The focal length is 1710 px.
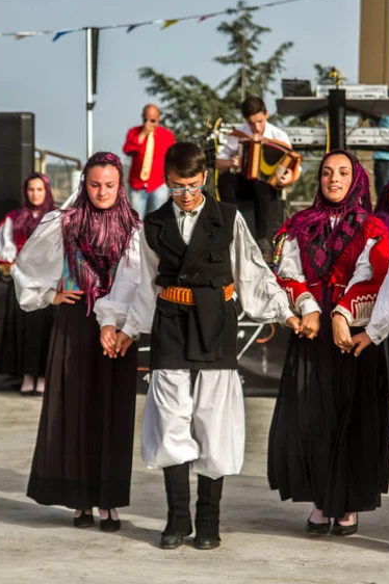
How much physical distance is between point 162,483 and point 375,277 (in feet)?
7.52

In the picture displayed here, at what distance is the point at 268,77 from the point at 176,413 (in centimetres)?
2464

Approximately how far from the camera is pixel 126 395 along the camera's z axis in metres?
7.56

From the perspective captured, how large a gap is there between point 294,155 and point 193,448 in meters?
7.08

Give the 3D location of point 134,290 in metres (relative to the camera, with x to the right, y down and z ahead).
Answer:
(-0.26, -0.01, 7.46)

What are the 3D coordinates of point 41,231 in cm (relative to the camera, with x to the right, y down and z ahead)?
(-70, -28, 776)

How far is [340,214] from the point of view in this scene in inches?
294

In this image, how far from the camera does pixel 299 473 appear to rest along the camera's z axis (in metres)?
7.37

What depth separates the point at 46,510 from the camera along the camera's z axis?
26.7 feet

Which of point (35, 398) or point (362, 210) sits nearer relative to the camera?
point (362, 210)

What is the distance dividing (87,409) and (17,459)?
2.58m

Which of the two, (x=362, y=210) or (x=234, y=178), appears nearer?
(x=362, y=210)

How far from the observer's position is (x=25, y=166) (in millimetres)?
14892

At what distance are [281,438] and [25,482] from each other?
209cm

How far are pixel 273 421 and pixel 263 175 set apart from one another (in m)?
6.60

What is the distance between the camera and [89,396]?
7626mm

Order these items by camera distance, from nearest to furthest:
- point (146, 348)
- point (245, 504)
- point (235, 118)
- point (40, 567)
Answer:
point (40, 567), point (245, 504), point (146, 348), point (235, 118)

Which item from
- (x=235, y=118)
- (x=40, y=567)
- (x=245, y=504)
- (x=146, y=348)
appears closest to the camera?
(x=40, y=567)

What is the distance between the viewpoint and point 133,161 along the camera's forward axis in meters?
15.3

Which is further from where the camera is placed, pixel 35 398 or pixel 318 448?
pixel 35 398

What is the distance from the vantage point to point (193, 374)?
6.99 metres

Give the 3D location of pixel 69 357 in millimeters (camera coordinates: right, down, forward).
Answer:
(-561, 295, 7658)

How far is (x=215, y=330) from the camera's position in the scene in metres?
6.95
